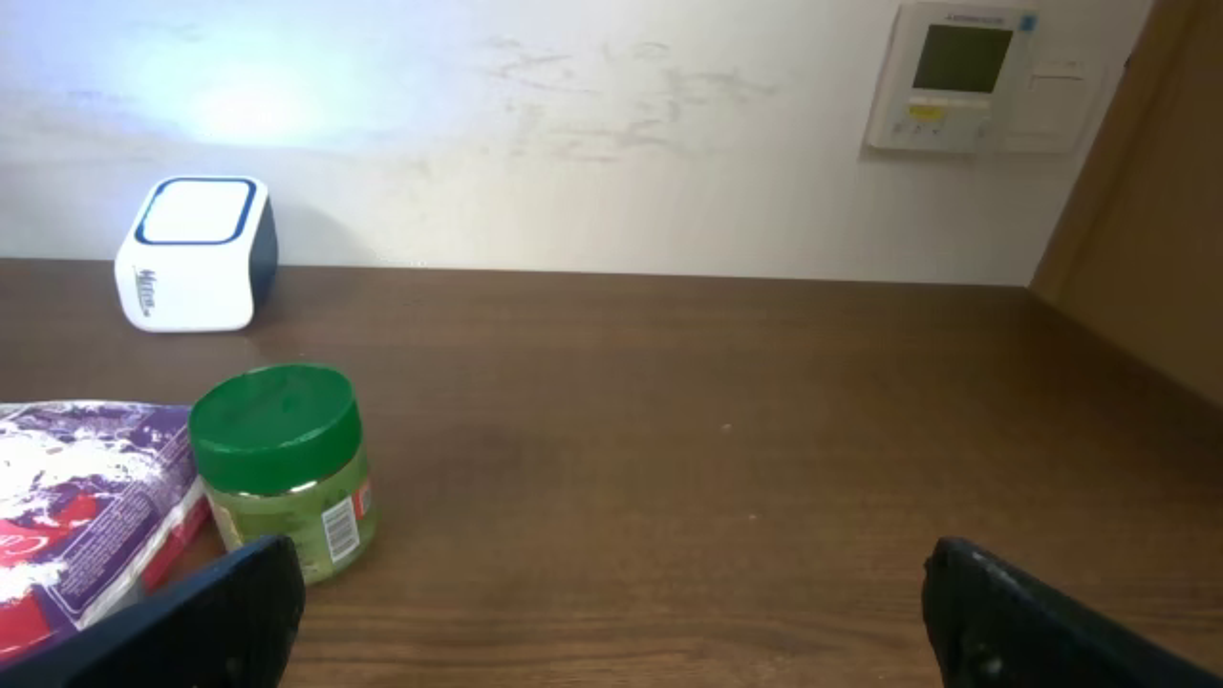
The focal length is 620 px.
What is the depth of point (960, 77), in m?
0.586
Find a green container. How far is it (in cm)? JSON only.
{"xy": [274, 427], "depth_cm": 25.6}
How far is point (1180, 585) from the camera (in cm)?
32.8
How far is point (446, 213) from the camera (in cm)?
59.7
